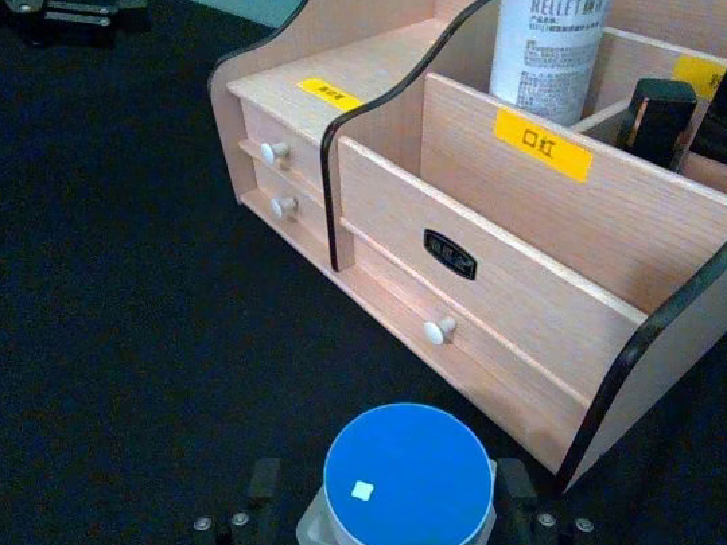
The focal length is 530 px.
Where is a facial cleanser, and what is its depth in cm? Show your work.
Pixel: (554, 38)
Edges: (497, 32), (595, 56)
Size in pixels = √((595 - 497)² + (56 - 32)²) = 101 px
Real size ≈ 4.3 cm
Depth = focal length · real size / size in pixels = 530 · 4.3 / 101 = 22.6 cm
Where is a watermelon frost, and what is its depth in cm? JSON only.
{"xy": [409, 475], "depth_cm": 16.3}
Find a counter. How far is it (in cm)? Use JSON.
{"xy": [98, 320], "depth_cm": 29.7}
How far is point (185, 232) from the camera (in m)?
0.352
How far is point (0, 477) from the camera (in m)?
0.233
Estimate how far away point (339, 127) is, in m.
0.249
